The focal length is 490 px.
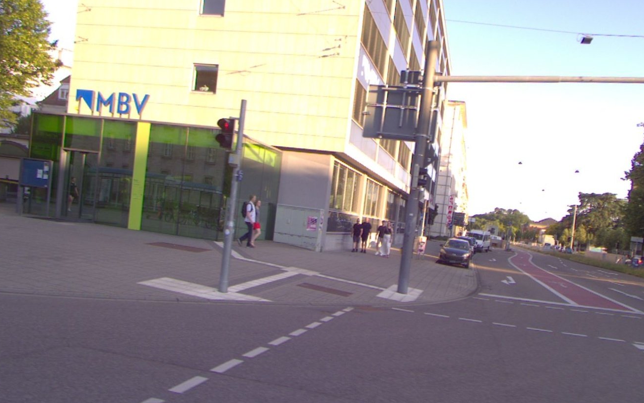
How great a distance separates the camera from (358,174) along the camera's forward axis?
26418 millimetres

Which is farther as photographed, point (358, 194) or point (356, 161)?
point (358, 194)

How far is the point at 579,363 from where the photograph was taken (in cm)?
678

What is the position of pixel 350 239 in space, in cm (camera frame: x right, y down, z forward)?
(158, 201, 2664)

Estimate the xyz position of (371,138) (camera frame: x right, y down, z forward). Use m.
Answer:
(1.39, -1.66, 13.47)

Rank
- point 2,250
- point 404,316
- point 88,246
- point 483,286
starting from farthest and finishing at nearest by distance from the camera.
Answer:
point 483,286 > point 88,246 > point 2,250 > point 404,316

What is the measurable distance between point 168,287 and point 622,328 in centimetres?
1037

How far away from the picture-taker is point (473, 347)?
7.30 metres

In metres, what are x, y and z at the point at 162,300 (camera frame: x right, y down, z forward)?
(-2.65, 1.61, 8.31)

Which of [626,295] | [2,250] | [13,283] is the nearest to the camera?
[13,283]

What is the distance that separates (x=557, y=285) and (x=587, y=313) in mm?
9736

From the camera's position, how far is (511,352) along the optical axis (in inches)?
279

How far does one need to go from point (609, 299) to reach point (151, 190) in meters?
21.0

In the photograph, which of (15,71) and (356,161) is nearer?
(356,161)

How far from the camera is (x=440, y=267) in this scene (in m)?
24.5

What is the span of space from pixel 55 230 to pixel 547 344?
47.3 ft

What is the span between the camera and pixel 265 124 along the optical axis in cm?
2192

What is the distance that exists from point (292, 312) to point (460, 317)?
3993 millimetres

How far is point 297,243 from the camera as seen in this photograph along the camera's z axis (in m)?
21.0

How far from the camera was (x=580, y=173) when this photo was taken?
4429 cm

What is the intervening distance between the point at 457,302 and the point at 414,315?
361 cm

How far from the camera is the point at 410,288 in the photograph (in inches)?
561
